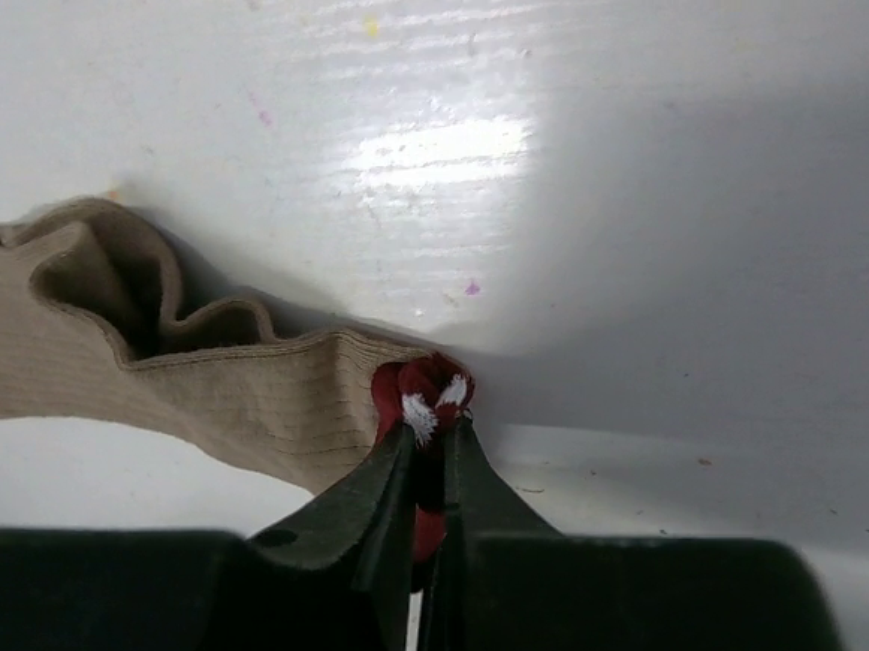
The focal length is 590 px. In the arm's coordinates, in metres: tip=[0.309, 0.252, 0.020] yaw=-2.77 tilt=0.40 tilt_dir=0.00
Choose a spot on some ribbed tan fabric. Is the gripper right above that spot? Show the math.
Ribbed tan fabric: at (81, 329)
Where the gripper would land: (447, 404)
Error right in the picture ≈ -0.105 m
Error up in the picture ≈ 0.008 m
Picture right, in the arm's axes = (cos(yaw), sin(yaw)) = (cos(-2.77), sin(-2.77)) = (-0.932, -0.363)
Picture up, in the arm's axes = (-sin(yaw), cos(yaw)) = (0.363, -0.932)
Move = error right · picture right + error up · picture up = -0.105 · (-0.932, -0.363) + 0.008 · (0.363, -0.932) = (0.101, 0.031) m
Goal = tip + move = (0.309, 0.252) + (0.101, 0.031) = (0.410, 0.283) m
Length of the move = √(0.101² + 0.031²) = 0.106 m
Lined up (within 0.02 m)? 0.106 ≥ 0.02, so no
